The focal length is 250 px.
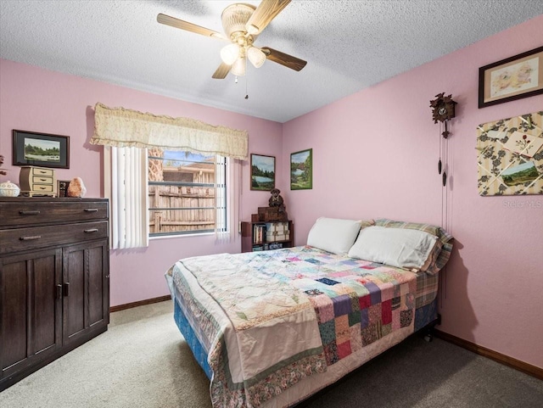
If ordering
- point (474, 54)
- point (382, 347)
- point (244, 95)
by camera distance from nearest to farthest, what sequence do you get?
1. point (382, 347)
2. point (474, 54)
3. point (244, 95)

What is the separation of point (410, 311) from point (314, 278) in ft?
2.63

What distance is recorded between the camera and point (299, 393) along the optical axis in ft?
4.25

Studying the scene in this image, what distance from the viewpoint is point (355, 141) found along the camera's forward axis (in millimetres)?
3053

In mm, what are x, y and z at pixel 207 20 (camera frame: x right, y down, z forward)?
(-468, -1339, 1821)

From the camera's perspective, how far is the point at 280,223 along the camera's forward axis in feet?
12.6

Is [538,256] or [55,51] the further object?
[55,51]

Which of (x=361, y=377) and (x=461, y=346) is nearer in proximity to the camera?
(x=361, y=377)

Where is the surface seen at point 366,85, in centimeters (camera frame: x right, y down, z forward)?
(108, -136, 284)

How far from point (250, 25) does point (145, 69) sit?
1.53 metres

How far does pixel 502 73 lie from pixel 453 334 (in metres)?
2.20

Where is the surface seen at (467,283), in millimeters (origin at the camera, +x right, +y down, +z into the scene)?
(1674, 683, 2133)

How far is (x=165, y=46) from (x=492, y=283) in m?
3.33

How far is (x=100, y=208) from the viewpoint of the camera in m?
2.37

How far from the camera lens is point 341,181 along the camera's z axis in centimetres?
323

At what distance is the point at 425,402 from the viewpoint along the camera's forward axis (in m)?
1.54

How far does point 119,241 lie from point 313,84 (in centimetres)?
285

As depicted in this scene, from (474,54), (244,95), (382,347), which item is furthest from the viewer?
(244,95)

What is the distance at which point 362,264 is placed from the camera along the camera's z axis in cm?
228

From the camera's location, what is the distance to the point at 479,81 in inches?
80.4

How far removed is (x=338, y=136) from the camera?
3.27 meters

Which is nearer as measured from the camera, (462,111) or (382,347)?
(382,347)

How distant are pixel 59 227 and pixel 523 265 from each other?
3.61 meters
